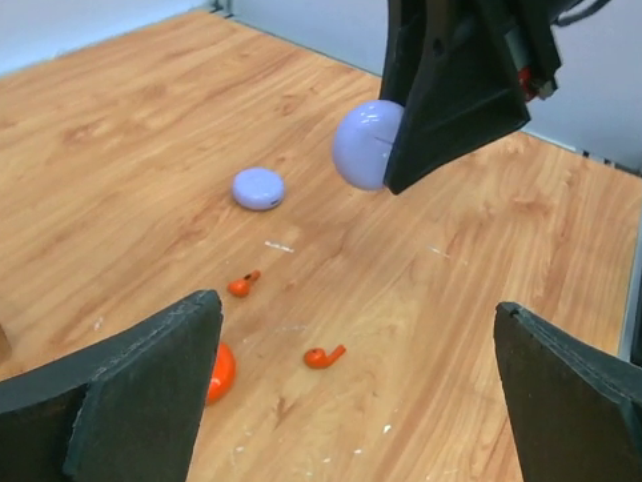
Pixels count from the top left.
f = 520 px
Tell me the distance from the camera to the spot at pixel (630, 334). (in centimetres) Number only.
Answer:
43.2
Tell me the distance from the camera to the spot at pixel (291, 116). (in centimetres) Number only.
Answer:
63.1
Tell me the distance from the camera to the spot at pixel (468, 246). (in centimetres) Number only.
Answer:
49.2
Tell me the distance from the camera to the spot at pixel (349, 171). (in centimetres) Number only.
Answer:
27.7
